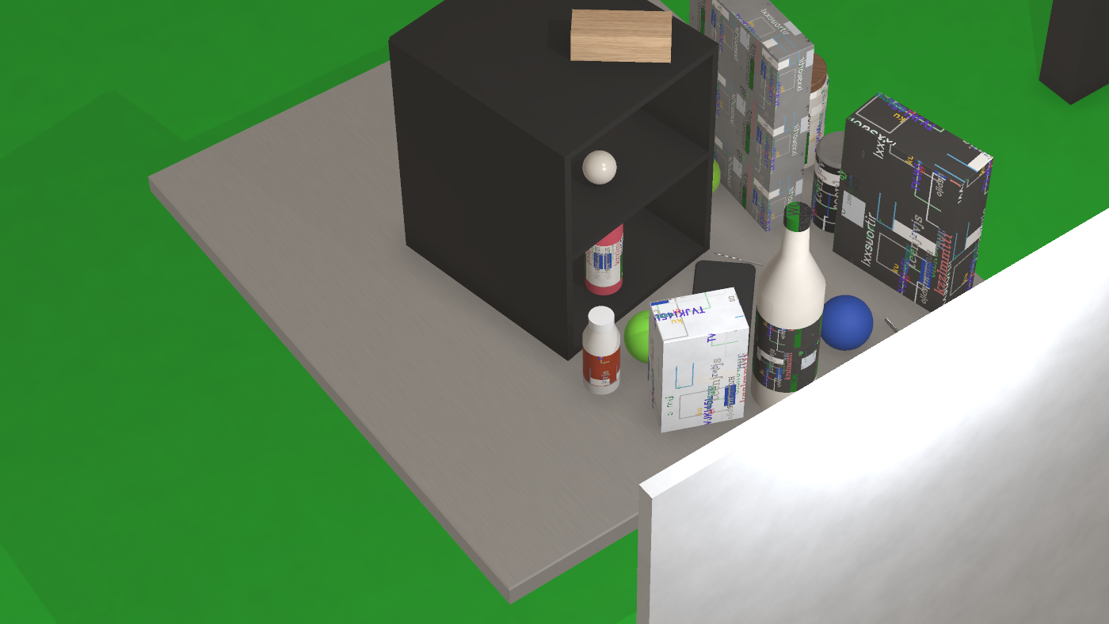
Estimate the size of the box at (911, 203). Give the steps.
Actual size ≈ 18.2 cm
Edge pixels: (838, 191), (984, 215)
Size in pixels = √((984 − 838)² + (215 − 191)²) = 148 px
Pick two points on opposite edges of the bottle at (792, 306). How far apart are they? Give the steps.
Actual size ≈ 7.4 cm
Edge pixels: (757, 304), (822, 308)
Size in pixels = √((822 − 757)² + (308 − 304)²) = 65 px
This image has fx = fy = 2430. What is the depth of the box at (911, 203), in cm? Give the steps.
Distance = focal length × actual size / size in pixels = 2430 × 18.2 / 148 = 298.8 cm
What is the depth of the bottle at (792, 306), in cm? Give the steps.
Distance = focal length × actual size / size in pixels = 2430 × 7.4 / 65 = 276.6 cm
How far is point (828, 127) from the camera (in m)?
4.177
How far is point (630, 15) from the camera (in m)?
2.761
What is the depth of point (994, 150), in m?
4.132
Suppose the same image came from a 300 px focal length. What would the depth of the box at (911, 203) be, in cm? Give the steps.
Distance = focal length × actual size / size in pixels = 300 × 18.2 / 148 = 36.9 cm
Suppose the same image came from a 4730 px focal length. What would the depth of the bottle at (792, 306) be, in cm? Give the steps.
Distance = focal length × actual size / size in pixels = 4730 × 7.4 / 65 = 538.5 cm
